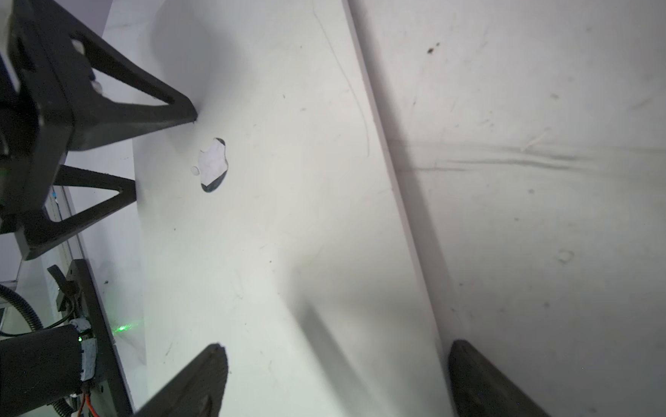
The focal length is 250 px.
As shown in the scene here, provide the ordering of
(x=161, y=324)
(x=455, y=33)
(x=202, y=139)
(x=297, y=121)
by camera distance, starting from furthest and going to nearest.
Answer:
(x=161, y=324) > (x=202, y=139) > (x=297, y=121) > (x=455, y=33)

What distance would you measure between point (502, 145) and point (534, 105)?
15 mm

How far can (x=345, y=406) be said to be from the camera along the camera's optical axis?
11.0 centimetres

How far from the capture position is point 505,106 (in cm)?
8.9

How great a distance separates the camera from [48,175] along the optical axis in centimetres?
11.2

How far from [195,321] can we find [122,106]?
0.118 meters

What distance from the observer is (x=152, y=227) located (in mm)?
194

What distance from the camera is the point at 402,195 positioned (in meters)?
0.103

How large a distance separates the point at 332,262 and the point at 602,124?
0.324 feet

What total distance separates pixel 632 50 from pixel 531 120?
0.029 meters

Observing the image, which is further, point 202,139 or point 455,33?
point 202,139

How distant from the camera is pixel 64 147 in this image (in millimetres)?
107

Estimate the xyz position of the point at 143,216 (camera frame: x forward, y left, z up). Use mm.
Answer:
(205, 152, -6)

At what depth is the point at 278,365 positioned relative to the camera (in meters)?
0.124

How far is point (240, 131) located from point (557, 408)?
0.168m

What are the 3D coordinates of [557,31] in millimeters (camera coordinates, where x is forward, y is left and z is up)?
(84, -74, 54)

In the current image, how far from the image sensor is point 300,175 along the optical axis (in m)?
0.117

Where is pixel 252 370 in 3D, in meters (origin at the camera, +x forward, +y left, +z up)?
(0.132, 0.042, -0.078)

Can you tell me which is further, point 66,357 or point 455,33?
point 66,357

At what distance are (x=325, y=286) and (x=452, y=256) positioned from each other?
5.3 cm

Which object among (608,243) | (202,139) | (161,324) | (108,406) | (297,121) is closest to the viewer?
(608,243)

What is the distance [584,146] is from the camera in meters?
0.079

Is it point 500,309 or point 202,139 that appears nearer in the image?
point 500,309
